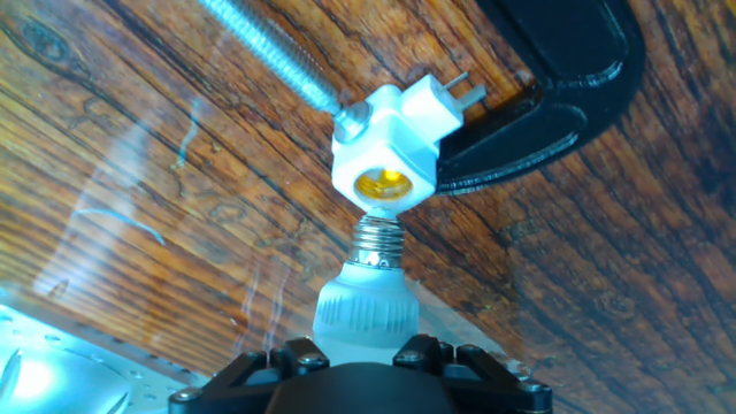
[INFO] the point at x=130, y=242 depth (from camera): 15.2 in.
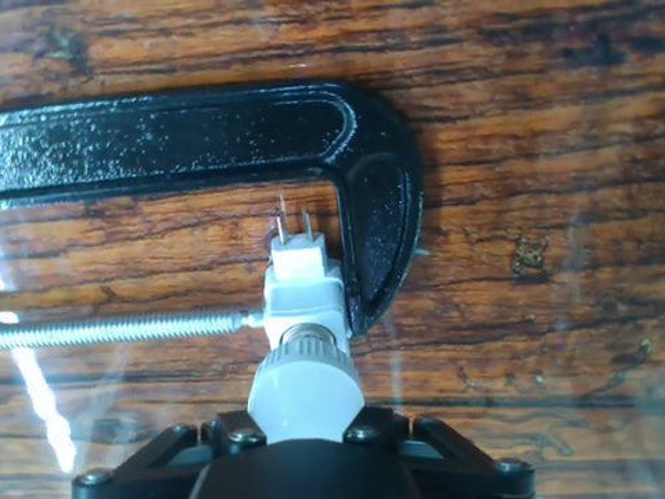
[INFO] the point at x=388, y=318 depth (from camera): 14.2 in.
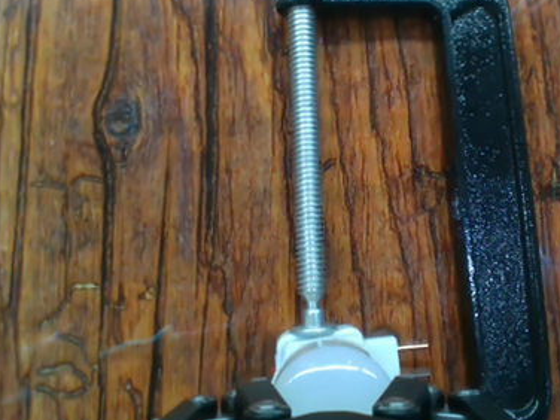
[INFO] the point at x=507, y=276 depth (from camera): 14.1 in.
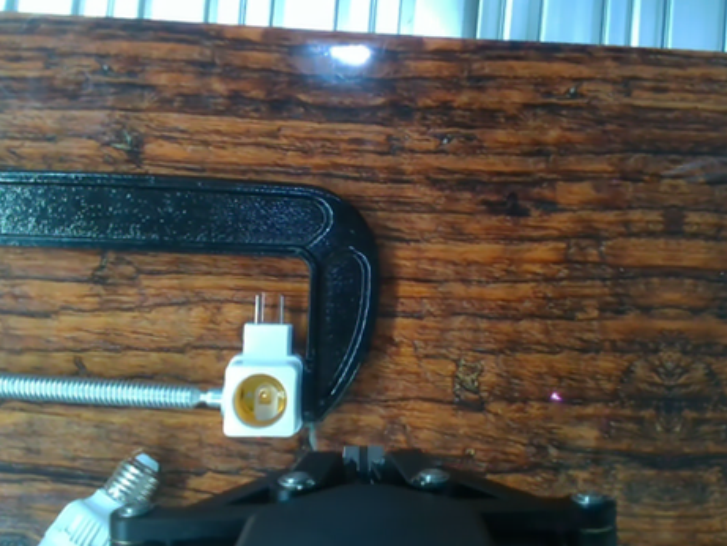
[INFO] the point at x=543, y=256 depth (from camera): 17.2 in.
